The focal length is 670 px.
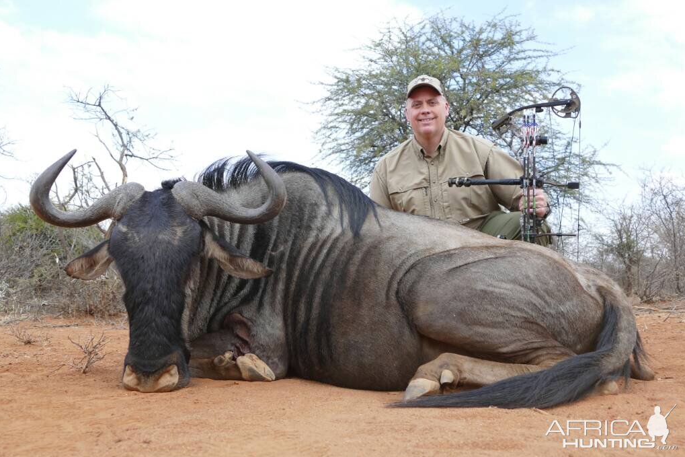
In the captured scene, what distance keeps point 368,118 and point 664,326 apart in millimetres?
9592

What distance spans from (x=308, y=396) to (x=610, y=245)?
1109 cm

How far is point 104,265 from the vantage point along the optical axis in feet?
14.6

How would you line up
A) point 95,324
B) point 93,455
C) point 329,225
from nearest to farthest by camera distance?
point 93,455 < point 329,225 < point 95,324

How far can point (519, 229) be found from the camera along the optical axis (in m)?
6.34

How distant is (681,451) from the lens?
276cm

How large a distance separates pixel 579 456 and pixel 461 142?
4.78m

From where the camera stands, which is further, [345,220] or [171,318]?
[345,220]

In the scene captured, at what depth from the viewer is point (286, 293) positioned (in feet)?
15.7

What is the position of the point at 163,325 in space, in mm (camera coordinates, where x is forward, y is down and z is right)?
(4007, 582, -1075)

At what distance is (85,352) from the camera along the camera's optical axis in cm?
500

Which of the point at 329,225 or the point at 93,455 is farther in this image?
the point at 329,225

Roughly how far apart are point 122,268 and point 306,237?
1.36m

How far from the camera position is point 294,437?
293cm

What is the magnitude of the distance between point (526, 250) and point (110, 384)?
2938mm

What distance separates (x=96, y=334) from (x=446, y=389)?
5129 millimetres

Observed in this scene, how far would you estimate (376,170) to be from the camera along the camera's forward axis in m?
7.48

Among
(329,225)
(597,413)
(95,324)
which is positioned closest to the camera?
(597,413)

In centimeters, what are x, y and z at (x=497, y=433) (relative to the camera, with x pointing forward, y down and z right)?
(297, 91, 69)

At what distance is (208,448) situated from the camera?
109 inches

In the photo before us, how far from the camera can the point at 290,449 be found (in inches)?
109

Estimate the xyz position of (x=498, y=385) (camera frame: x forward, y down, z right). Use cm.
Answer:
(378, 89, 89)

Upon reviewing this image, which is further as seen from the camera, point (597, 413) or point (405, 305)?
point (405, 305)
